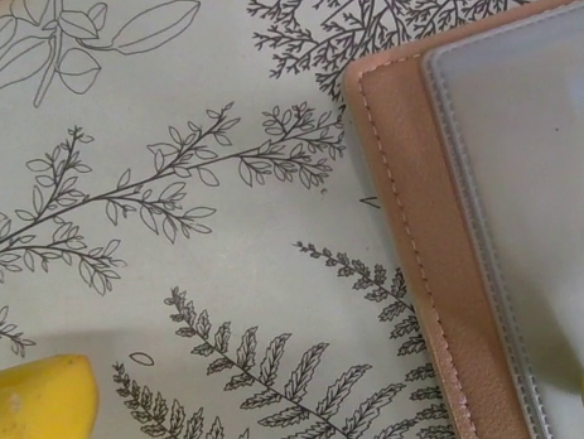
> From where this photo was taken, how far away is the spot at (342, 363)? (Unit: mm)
103 millimeters
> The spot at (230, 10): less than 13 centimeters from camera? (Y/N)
Y
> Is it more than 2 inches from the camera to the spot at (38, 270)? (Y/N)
Y
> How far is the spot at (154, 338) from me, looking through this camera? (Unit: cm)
11 centimeters
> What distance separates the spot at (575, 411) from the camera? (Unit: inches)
4 inches
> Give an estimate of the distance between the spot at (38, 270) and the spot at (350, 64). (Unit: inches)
3 inches
